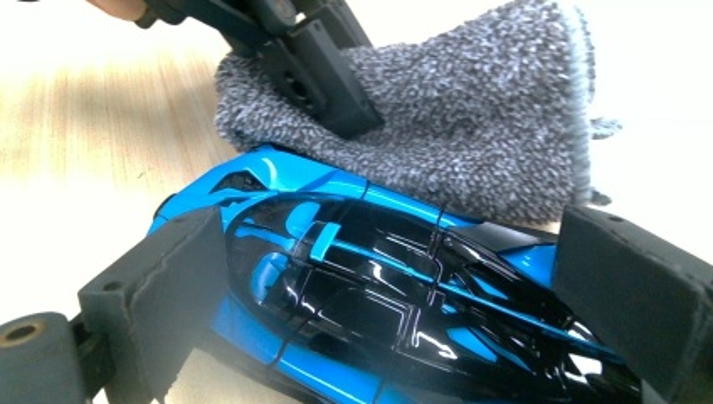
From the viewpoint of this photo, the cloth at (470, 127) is 11 cm away.
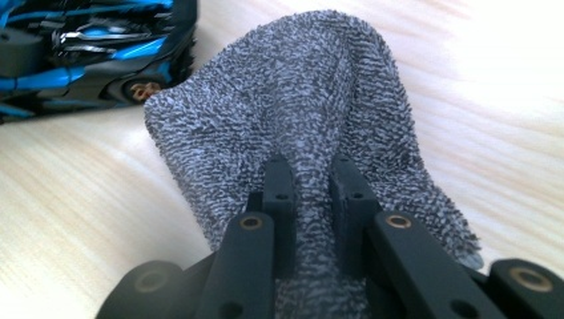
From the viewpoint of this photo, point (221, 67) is 13 cm away.
